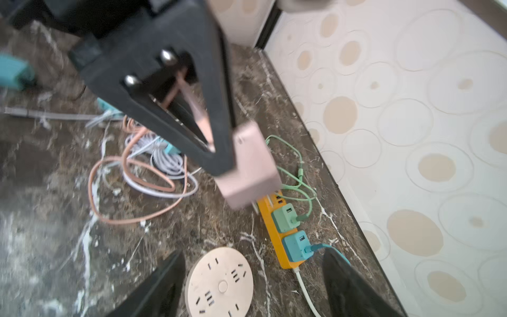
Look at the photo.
If someone said the marble near column 74, row 263 is nearer the camera than the orange power strip near column 268, row 206, would they be right or wrong? Answer in JSON. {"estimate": "right"}
In a left-right flipped copy of this picture, which side would the marble near column 74, row 263 be on relative to the orange power strip near column 268, row 206, right or left? Answer in JSON. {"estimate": "right"}
To bring the marble near column 74, row 263 and the gripper together by moving only the marble near column 74, row 263, which way should it go in the camera view: left or right? Answer in JSON. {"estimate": "right"}
A horizontal line sweeps down the photo from the top edge. Which of the marble near column 74, row 263 or the orange power strip near column 268, row 206 does it touch first? Answer in JSON. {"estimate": "the orange power strip"}
Which is nearer to bumping into the bottom border of the picture: the orange power strip near column 268, row 206 or the marble near column 74, row 263? Answer in JSON. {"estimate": "the marble"}
